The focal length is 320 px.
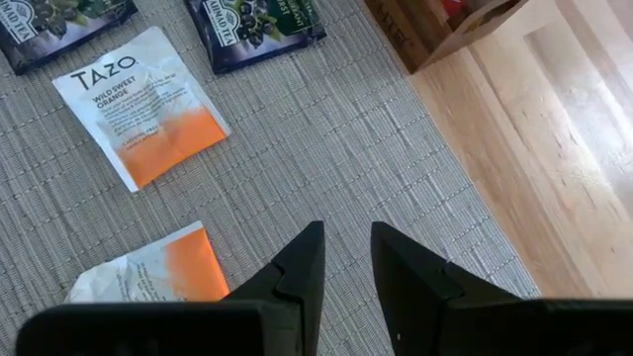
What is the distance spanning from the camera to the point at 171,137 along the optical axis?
18.9 centimetres

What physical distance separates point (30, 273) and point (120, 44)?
0.139 metres

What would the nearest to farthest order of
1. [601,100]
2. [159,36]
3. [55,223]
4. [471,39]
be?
1. [55,223]
2. [159,36]
3. [471,39]
4. [601,100]

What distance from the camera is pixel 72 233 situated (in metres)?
0.175

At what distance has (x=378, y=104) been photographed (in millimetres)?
215

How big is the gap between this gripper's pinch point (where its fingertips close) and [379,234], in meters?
0.016

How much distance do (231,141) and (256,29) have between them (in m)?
0.076

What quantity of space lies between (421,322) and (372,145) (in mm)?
152

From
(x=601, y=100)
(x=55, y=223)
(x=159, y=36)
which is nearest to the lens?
(x=55, y=223)

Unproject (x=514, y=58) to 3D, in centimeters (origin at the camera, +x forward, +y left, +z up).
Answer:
(23.8, -14.3, 9.0)

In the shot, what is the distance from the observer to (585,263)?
22.1 cm

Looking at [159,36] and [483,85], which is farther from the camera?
[483,85]

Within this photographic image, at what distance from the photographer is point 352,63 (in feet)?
0.709

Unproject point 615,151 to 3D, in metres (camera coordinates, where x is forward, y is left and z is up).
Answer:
(0.239, -0.220, 0.020)

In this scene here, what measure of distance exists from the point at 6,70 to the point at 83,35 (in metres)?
0.045

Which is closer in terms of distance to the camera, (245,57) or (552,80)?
(245,57)

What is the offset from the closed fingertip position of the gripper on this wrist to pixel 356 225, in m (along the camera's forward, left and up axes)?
(0.091, -0.010, -0.011)

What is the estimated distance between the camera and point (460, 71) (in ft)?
0.749

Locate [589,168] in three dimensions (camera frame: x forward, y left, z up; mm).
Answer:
(233, -196, 8)

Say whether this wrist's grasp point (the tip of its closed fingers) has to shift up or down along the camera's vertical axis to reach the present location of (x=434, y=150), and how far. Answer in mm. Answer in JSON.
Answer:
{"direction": "up", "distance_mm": 37}

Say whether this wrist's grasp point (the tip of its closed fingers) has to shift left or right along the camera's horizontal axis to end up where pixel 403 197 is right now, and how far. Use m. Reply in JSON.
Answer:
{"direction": "right", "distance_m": 0.041}

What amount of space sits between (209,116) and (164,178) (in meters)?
0.045

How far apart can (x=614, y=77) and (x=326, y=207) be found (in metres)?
0.251

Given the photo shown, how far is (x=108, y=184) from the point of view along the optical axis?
181 millimetres

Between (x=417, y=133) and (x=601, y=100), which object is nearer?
(x=417, y=133)

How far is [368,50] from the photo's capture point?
219mm

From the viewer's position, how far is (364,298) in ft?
0.636
